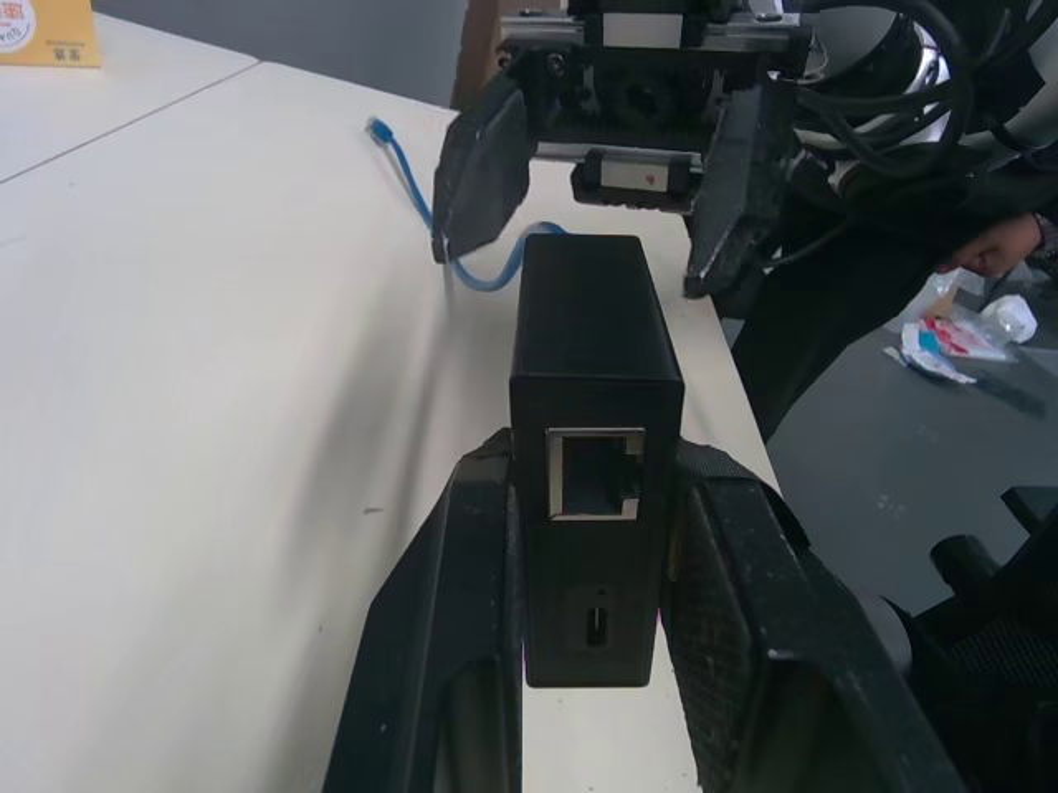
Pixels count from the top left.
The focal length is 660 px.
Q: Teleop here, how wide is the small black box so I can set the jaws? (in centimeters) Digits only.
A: 1.9
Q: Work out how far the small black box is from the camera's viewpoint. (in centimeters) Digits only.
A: 7.9
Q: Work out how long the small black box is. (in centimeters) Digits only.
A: 7.2
